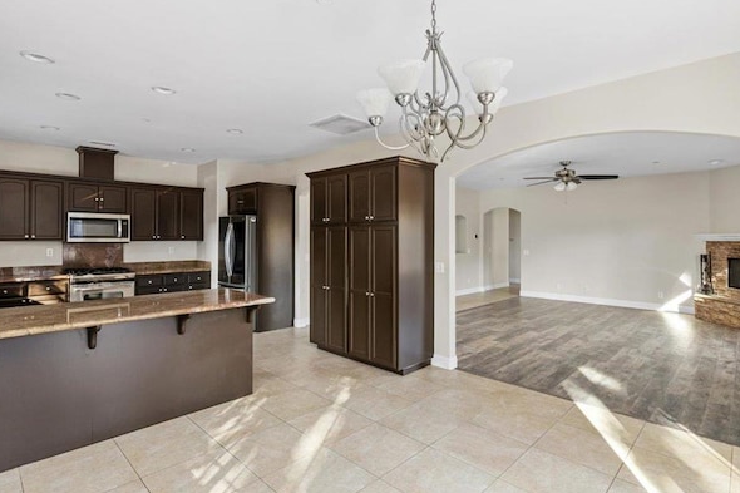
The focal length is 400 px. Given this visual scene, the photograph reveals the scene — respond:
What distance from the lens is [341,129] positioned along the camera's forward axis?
15.7 ft

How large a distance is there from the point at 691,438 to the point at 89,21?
494cm

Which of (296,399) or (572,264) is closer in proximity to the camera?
(296,399)

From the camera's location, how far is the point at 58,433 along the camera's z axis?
271 cm

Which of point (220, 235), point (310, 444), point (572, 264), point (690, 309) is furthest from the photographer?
point (572, 264)

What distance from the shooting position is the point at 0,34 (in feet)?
8.41

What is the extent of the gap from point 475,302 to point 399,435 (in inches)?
251

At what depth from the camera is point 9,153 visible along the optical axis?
17.5 ft

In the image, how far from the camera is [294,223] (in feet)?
21.2

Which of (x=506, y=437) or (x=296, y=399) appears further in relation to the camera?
(x=296, y=399)

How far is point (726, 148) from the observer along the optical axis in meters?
5.71

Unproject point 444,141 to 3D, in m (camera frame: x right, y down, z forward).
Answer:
(0.83, -1.18, 4.51)

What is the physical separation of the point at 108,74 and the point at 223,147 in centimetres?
253

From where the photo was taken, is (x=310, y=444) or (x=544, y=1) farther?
(x=310, y=444)

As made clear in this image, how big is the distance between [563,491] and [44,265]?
262 inches

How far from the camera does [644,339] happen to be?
5.80 metres

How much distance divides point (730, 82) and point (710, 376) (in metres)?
3.06

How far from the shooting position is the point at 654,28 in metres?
2.52

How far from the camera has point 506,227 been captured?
11800 mm

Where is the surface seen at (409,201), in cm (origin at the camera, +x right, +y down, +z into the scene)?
(42, -48, 430)

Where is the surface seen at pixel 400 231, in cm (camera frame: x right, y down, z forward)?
(32, -16, 422)

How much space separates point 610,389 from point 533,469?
1876 millimetres

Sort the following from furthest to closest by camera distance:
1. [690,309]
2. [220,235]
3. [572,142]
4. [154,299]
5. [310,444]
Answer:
1. [690,309]
2. [220,235]
3. [572,142]
4. [154,299]
5. [310,444]
